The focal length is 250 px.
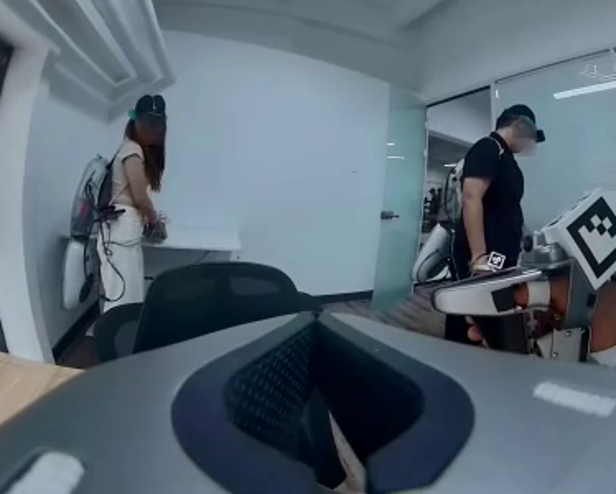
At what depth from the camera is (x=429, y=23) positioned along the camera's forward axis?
2063 mm

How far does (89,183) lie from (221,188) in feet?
3.572

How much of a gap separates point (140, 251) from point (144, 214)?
0.646 feet

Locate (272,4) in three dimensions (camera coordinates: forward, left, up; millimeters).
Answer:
(1724, 379, 2389)

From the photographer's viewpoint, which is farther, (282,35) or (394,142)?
(394,142)

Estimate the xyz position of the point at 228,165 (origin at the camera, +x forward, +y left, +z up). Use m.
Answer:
(1.971, 0.688, 0.678)

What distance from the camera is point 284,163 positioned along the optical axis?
2121 mm

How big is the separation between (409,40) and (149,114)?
3.127m

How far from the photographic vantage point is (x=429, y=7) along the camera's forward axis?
172.8cm

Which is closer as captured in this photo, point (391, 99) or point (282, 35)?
point (282, 35)

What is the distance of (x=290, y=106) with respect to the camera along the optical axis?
6.577 feet

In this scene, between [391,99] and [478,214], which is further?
[391,99]

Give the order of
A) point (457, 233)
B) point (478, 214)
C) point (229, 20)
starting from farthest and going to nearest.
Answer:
point (229, 20)
point (457, 233)
point (478, 214)

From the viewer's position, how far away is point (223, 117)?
1854 mm

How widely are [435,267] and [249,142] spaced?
5.722 ft

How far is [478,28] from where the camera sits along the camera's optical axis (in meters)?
1.568

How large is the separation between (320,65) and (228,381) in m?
2.646

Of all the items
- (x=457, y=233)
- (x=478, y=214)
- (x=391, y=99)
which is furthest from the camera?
(x=391, y=99)

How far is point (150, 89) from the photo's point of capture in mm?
1605

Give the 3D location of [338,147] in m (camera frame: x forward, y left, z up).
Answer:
(2.251, -0.298, 0.962)

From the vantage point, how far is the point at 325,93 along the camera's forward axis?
207.6 centimetres

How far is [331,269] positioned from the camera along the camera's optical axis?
8.345 feet

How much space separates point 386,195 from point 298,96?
130.8 centimetres
